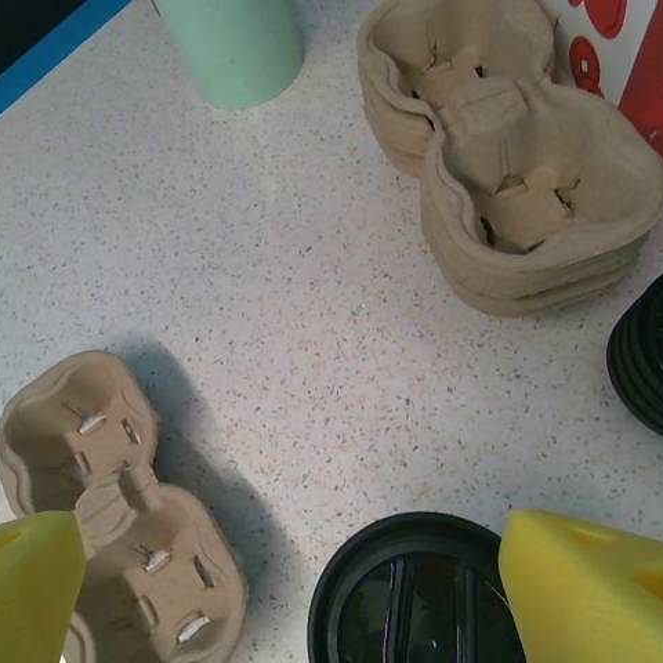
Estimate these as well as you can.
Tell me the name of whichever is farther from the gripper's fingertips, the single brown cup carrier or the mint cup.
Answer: mint cup
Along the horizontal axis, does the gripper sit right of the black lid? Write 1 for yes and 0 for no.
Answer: 0
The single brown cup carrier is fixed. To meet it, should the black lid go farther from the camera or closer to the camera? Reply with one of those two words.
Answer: farther
